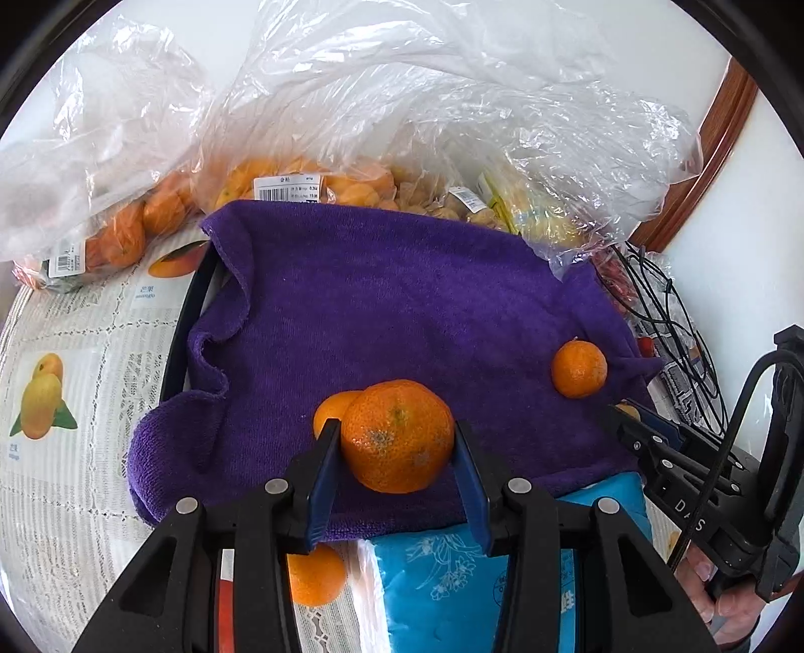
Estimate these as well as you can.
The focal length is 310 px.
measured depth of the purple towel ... 8 inches
